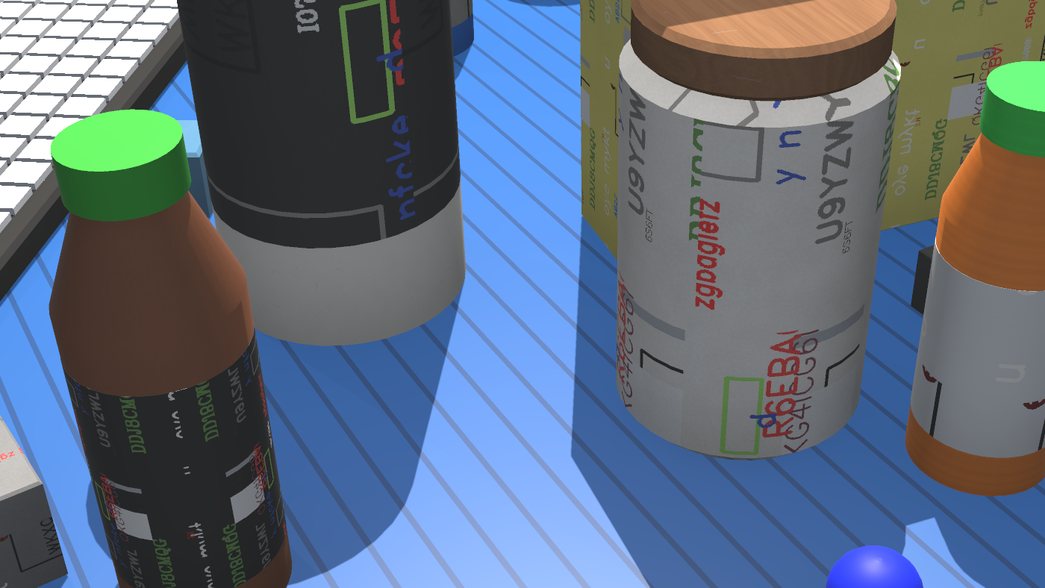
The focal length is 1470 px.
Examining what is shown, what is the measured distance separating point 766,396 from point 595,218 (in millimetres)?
148

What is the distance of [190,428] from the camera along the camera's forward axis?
0.36 m

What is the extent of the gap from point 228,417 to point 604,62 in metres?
0.21

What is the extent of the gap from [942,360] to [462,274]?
7.23 inches

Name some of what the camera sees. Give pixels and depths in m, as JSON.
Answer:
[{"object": "jar", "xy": [750, 216], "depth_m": 0.397}]

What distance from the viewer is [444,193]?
1.650ft

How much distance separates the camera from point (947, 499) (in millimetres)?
436

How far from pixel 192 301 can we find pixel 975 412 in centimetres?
22.3

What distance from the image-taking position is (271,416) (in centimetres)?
47.8

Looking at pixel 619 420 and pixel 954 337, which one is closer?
pixel 954 337

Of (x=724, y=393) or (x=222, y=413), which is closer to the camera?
(x=222, y=413)

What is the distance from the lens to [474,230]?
0.57 meters

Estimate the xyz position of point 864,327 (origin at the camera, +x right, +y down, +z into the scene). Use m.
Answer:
(0.103, 0.010, 0.443)

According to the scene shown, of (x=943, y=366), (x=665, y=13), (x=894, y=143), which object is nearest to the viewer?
(x=665, y=13)

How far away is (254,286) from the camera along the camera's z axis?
506mm

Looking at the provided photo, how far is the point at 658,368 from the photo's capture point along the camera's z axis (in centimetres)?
44.1

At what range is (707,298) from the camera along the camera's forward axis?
1.365ft

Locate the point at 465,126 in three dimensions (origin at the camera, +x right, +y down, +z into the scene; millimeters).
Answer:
(-25, -73, 639)
